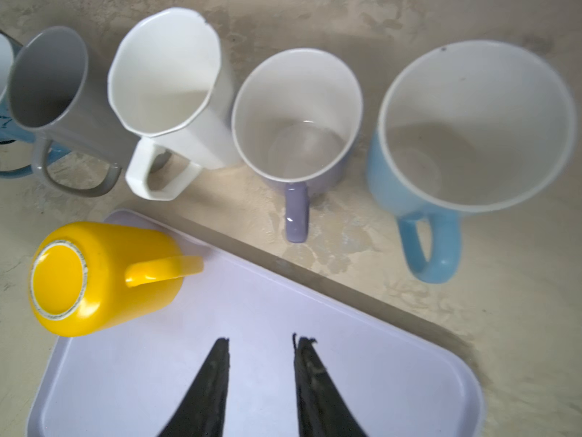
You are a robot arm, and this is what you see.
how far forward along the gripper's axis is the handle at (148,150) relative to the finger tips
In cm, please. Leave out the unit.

10.7

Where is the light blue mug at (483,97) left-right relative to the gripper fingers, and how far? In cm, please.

13.3 right

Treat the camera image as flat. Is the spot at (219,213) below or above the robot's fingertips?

above

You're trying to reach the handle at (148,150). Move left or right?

left

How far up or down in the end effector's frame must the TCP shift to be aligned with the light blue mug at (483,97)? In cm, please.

8.0 up

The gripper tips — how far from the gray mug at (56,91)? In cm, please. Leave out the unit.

26.9

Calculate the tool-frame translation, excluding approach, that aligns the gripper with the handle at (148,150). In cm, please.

7.5 left and 4.9 up

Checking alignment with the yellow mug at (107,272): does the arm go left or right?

left

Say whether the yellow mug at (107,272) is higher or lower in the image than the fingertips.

higher

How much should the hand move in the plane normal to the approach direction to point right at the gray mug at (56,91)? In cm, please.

18.1 left and 8.1 up

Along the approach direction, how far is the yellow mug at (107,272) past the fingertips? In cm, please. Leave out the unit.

7.5

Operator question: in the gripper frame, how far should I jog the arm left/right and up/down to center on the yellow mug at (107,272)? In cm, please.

10.6 left and 2.2 down

